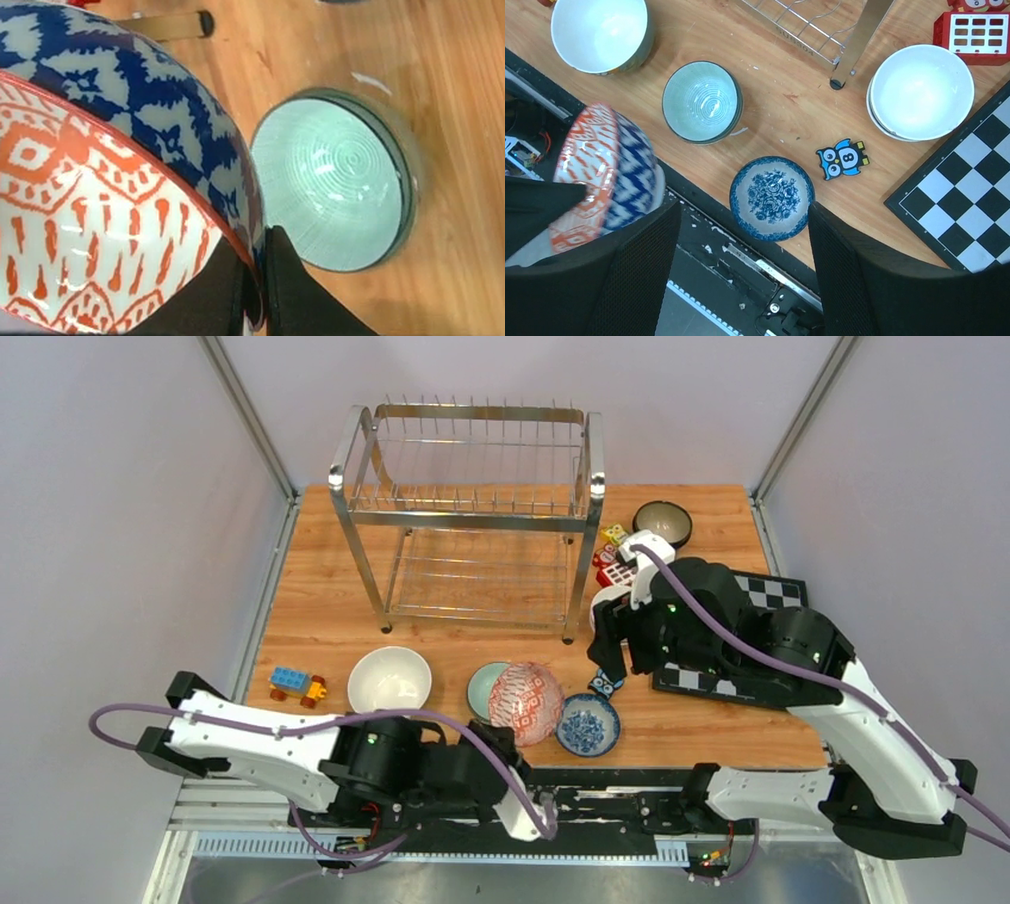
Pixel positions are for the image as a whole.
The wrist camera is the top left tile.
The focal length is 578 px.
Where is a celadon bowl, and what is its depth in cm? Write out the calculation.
Location: (335, 179)
Edges: (314, 89), (356, 271)
Span in pixels = √((356 - 314)² + (271 - 89)²) = 187 px
True span ≈ 11.5 cm
Distance from the camera = focal length · true span / span in pixels = 578 · 11.5 / 187 = 35.5 cm
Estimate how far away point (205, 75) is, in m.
0.52
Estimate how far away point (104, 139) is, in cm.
16.3
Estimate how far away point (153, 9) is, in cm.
54.6
